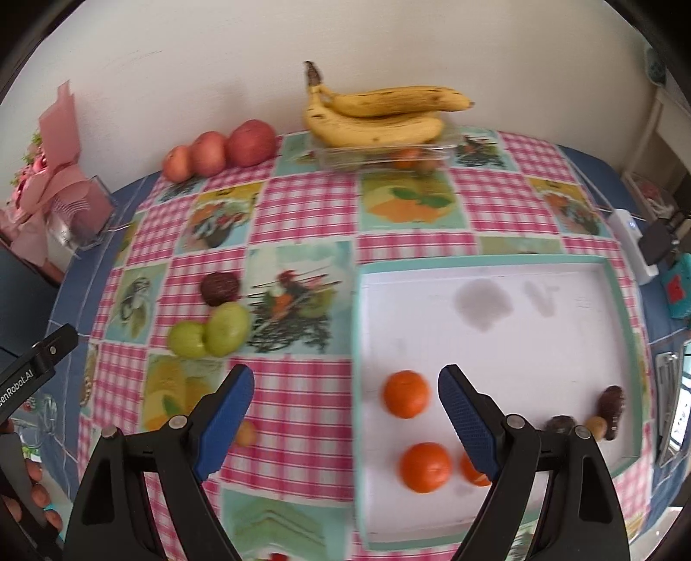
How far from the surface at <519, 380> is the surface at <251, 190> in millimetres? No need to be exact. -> A straight line from the surface at <251, 190> to the surface at <519, 380> would be 387 millimetres long.
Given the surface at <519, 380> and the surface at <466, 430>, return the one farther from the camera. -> Depth comparison of the surface at <519, 380> and the surface at <466, 430>: the farther is the surface at <519, 380>.
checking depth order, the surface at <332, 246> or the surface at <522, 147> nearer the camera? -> Weighing the surface at <332, 246> against the surface at <522, 147> for camera distance, the nearer is the surface at <332, 246>.
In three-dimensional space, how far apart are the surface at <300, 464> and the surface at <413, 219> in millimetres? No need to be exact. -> As the crow flies, the surface at <300, 464> to the surface at <413, 219> is 261 millimetres.
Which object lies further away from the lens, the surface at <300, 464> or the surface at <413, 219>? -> Comparing the surface at <300, 464> with the surface at <413, 219>, the object at greater depth is the surface at <413, 219>.
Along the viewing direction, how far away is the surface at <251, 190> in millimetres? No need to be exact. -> From where the picture was taken, the surface at <251, 190> is about 334 millimetres away.
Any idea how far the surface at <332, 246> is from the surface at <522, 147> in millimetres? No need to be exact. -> The straight-line distance between the surface at <332, 246> and the surface at <522, 147> is 374 millimetres.
